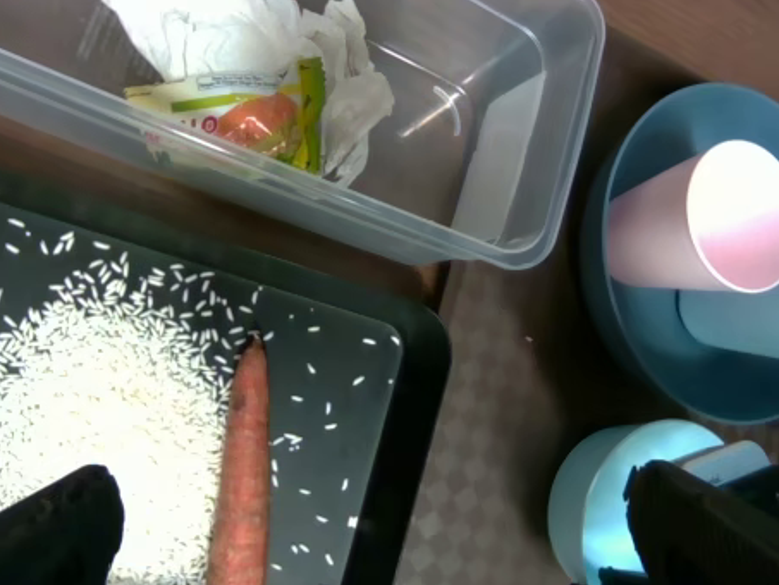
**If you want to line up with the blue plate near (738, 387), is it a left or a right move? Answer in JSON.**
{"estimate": "right"}

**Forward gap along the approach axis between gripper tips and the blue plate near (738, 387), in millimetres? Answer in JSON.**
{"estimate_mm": 213}

